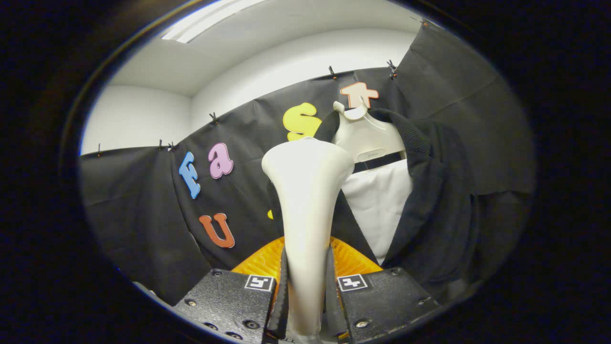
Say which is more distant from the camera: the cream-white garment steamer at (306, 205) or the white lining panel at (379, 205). the white lining panel
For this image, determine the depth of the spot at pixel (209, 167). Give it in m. 0.787 m
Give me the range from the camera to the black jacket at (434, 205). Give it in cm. 16.7 cm
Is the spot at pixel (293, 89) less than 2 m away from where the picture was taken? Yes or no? yes
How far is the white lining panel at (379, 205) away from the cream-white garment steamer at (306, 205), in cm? 15.9 cm
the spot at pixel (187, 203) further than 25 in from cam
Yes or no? yes
